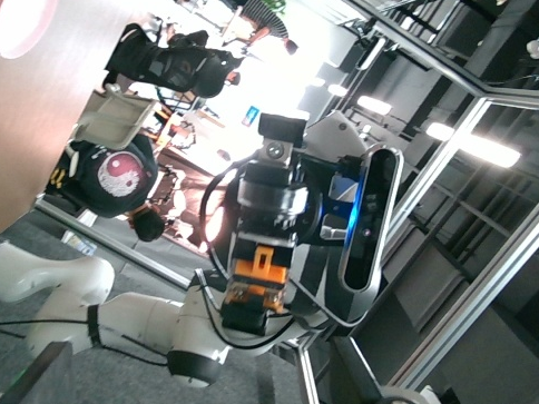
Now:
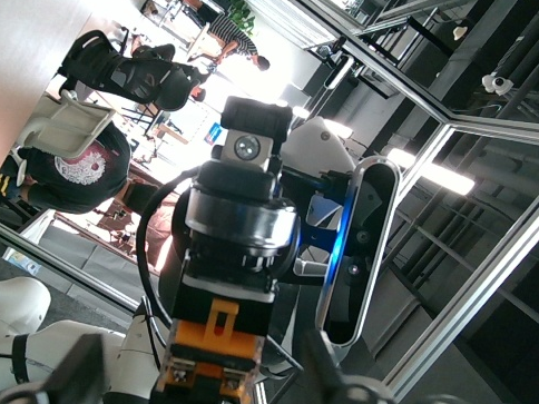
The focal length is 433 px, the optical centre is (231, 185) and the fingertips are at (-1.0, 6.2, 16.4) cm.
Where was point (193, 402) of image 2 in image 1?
[247, 309]
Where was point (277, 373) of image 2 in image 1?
[315, 326]
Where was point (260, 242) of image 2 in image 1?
[285, 211]
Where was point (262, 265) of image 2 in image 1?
[287, 225]
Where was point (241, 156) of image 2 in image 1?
[271, 156]
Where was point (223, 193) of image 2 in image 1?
[260, 181]
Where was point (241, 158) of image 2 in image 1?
[271, 157]
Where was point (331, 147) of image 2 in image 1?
[348, 135]
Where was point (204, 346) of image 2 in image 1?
[253, 275]
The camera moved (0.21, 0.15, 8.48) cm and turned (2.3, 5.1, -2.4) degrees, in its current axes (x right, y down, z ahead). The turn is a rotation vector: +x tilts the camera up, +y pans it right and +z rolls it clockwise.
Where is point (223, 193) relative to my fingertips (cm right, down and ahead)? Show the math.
In image 1: (260, 181)
Lens distortion: small
Without the rotation = (260, 181) rotated by (-2.3, -5.1, 2.4) degrees = (221, 199)
Shift in y = 199 - 193 = 6 px, too small to triangulate
Depth by eye ~ 18.3 cm
Right of the camera = (x - centre x) * depth / focal length = (223 - 231) * 18.3 / 433 = -0.3 cm
Down from the camera = (y - centre y) * depth / focal length = (193 - 185) * 18.3 / 433 = 0.3 cm
Offset = (right, down, depth) - fingertips = (-0.3, 0.3, 18.3) - (-1.0, 6.2, 16.4) = (0.7, -5.9, 1.9) cm
Would the fingertips close on that exact spot? no
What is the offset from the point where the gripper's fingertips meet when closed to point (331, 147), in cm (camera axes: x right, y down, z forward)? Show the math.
In image 1: (348, 135)
Lens distortion: small
Without the rotation = (348, 135) rotated by (-2.3, -5.1, 2.4) degrees = (309, 157)
Shift in x = 309 - 331 = -22 px
Pixels from centre = 309 - 231 = 78 px
Depth = (focal length * move right - pixels from centre * move ahead) / shift = (433 * 0.21 - 78 * 8.48) / (-22) = (90.93 - 661.44) / (-22) = -570.51 / (-22) = 25.9 cm
Right of the camera = (x - centre x) * depth / focal length = (331 - 231) * 25.9 / 433 = 6.0 cm
Down from the camera = (y - centre y) * depth / focal length = (147 - 185) * 25.9 / 433 = -2.3 cm
Offset = (right, down, depth) - fingertips = (6.0, -2.3, 25.9) - (-1.0, 6.2, 16.4) = (7.0, -8.5, 9.5) cm
Would the fingertips close on that exact spot? no
